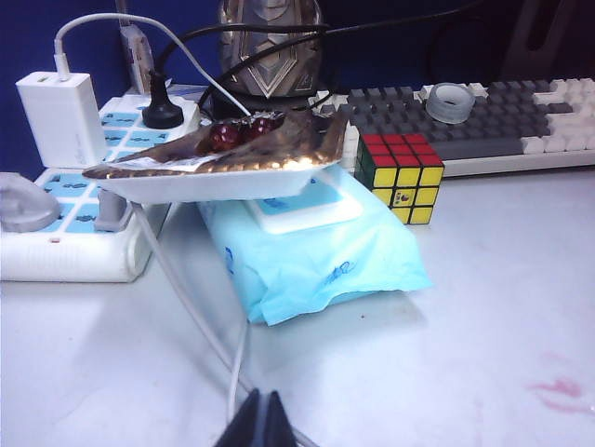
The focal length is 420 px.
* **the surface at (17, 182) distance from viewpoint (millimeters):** 280
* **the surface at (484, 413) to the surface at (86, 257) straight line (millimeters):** 251
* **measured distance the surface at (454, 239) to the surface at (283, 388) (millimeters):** 186
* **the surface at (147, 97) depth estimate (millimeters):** 491
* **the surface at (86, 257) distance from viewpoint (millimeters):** 270
